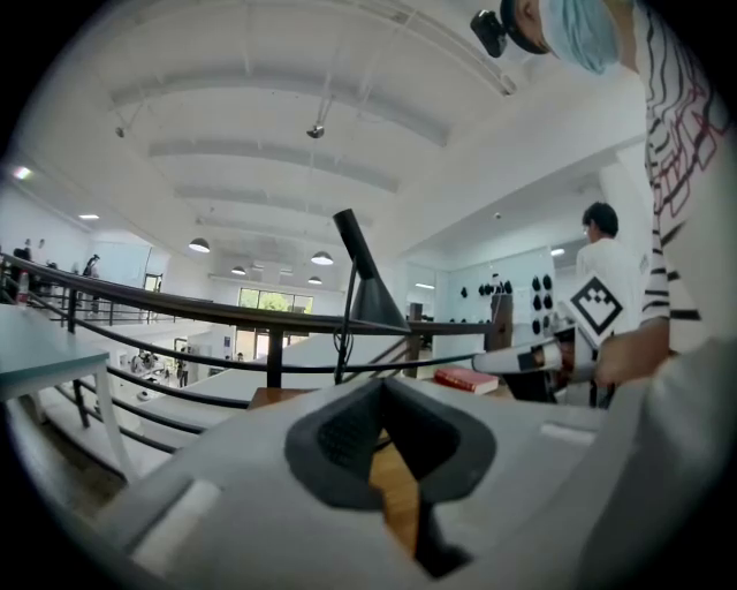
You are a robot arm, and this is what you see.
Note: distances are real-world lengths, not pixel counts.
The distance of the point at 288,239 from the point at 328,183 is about 263 cm.
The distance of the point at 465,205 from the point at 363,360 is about 240 cm.
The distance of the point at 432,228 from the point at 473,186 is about 83 cm.
